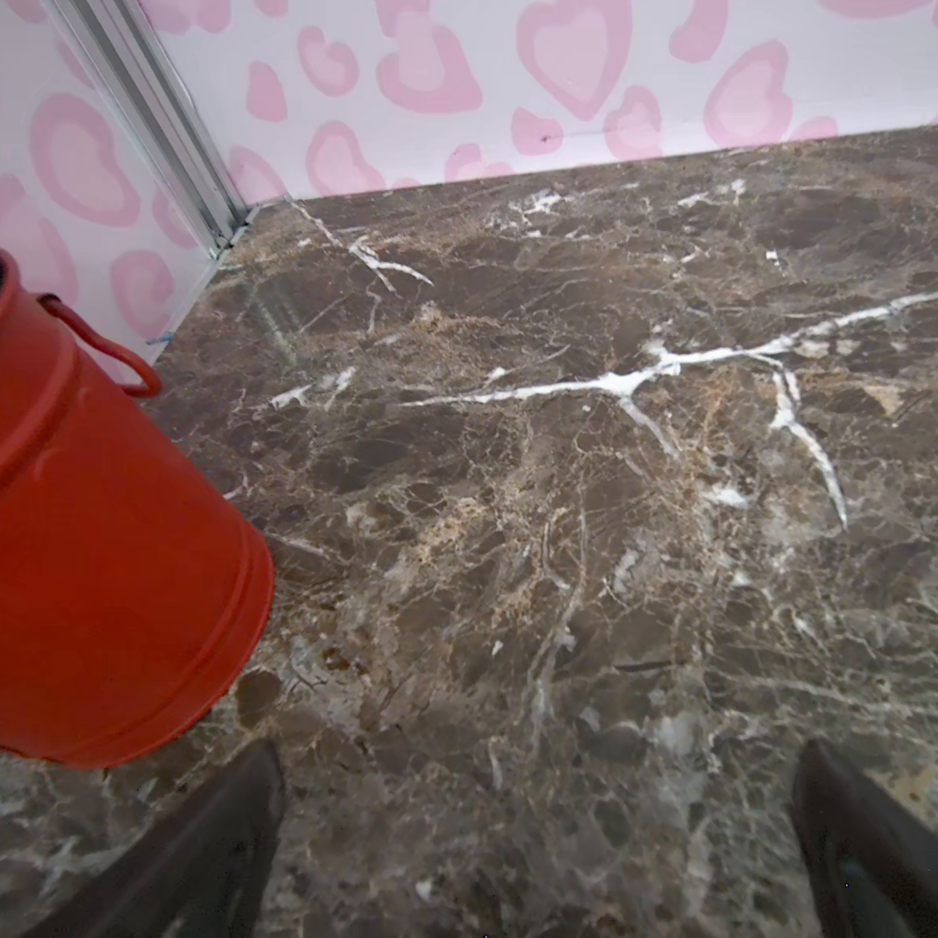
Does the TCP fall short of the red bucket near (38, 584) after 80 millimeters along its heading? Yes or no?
No
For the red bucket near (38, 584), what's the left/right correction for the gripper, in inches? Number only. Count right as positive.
-4.5
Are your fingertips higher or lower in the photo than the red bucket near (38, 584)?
Lower
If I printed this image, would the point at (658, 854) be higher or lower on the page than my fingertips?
Lower
